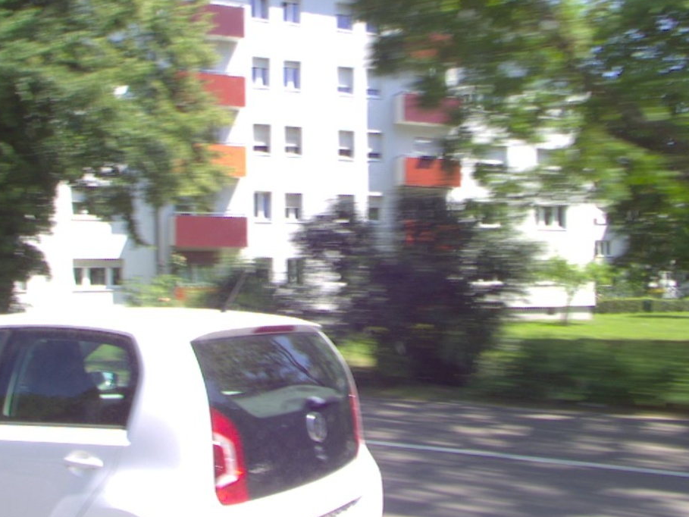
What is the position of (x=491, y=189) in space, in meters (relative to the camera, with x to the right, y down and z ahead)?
(2.51, -1.14, 13.18)

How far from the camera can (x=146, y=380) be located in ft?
11.2

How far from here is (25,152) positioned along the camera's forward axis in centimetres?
1457

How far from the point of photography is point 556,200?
14.3 metres

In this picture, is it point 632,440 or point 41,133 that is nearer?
point 632,440

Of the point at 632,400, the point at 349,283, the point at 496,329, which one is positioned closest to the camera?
the point at 632,400

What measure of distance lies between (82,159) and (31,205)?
145 centimetres

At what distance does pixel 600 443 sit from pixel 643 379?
177 centimetres

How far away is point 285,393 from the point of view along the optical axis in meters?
2.66

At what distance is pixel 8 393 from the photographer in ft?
11.8

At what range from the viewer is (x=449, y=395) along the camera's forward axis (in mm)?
10089

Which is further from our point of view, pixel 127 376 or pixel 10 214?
pixel 10 214

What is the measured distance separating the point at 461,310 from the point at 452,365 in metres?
1.05

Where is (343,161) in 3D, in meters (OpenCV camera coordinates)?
(-0.08, -4.02, 32.56)

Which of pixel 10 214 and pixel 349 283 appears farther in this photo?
pixel 10 214

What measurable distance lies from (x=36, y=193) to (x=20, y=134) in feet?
3.77

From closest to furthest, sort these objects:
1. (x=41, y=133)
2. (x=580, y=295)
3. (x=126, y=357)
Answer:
(x=126, y=357)
(x=41, y=133)
(x=580, y=295)

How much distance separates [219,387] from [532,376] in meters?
7.06

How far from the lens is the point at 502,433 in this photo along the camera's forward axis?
24.4ft

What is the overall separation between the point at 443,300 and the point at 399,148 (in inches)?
913

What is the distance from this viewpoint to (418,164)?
33106 mm

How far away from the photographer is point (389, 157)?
1321 inches

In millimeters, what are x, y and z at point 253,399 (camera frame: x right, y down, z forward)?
(-331, 491, 2651)
